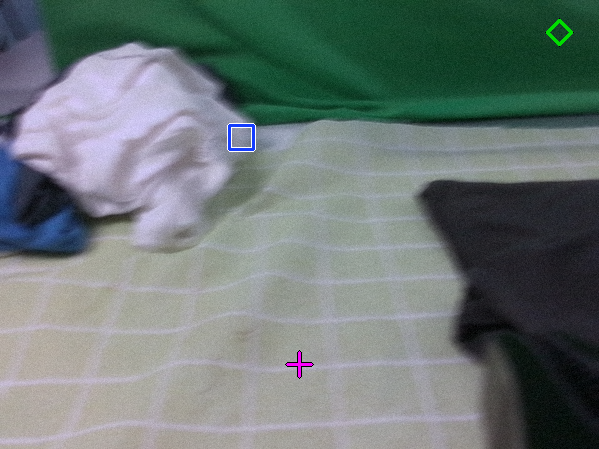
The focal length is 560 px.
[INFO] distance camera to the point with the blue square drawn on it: 55 cm
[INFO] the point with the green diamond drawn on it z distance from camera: 59 cm
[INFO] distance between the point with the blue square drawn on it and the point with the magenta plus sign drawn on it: 28 cm
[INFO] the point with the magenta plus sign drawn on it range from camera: 32 cm
